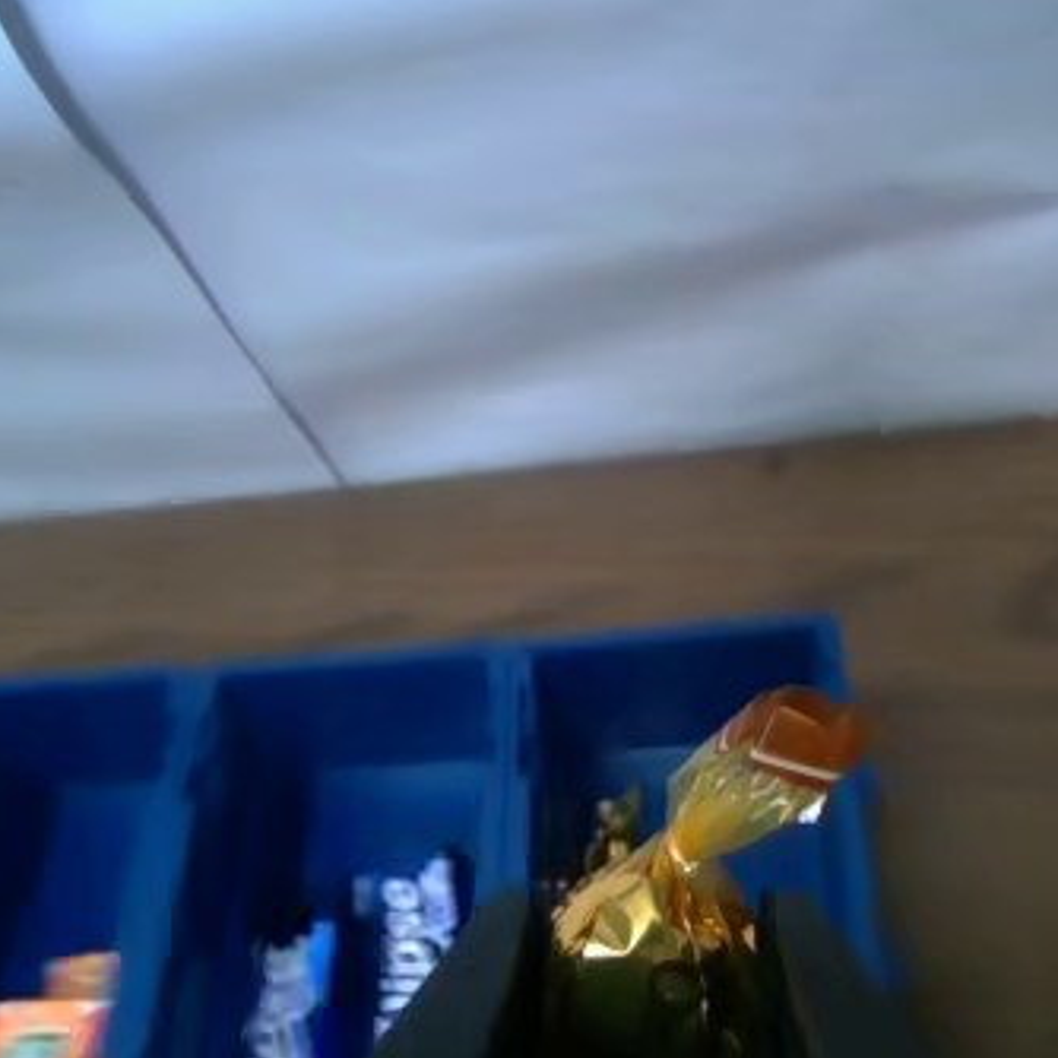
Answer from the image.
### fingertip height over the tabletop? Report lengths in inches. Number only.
10.2

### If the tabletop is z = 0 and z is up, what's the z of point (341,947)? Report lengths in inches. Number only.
1.4

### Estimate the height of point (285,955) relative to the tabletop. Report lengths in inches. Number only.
1.5

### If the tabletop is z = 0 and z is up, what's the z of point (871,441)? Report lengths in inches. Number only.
0.0

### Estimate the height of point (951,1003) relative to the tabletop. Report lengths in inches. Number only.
0.0

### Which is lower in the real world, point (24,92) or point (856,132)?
point (856,132)

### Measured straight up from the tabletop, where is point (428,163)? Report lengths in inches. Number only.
6.3

